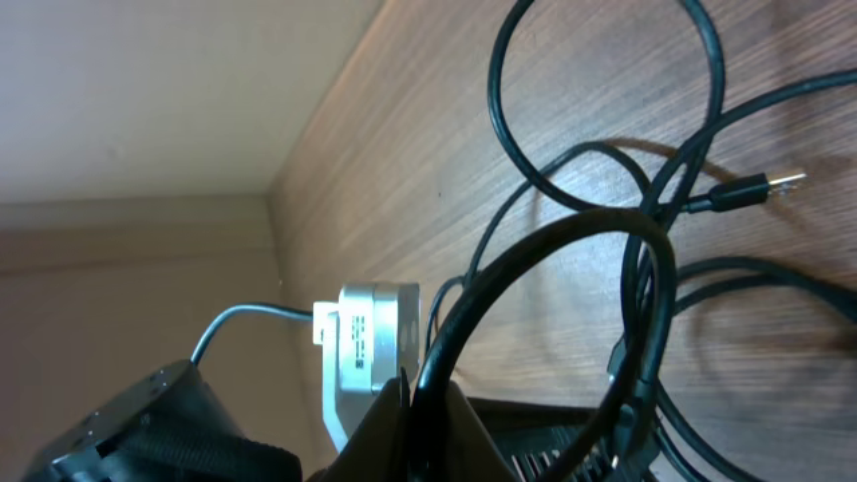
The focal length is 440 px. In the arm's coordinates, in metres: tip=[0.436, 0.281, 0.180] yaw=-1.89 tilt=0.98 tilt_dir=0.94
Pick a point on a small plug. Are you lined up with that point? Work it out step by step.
Small plug: at (742, 193)
Where the gripper would land if lowered straight down: (755, 277)
Offset right in the picture: about -0.007 m
Offset up in the picture: about 0.039 m
Picture right, in the arm's axes = (cos(yaw), sin(yaw)) = (cos(-1.89), sin(-1.89)) = (-0.314, -0.949)
Picture up, in the arm's axes = (-sin(yaw), cos(yaw)) = (0.949, -0.314)
Move = offset right * picture right + offset up * picture up = -0.007 * (-0.314, -0.949) + 0.039 * (0.949, -0.314) = (0.039, -0.006) m
New position = tip + move = (0.436, 0.281) + (0.039, -0.006) = (0.475, 0.275) m
Length of the move = sqrt(0.039^2 + (-0.006)^2) = 0.039 m
Lined up (within 0.02 m)? 0.039 >= 0.02, so no
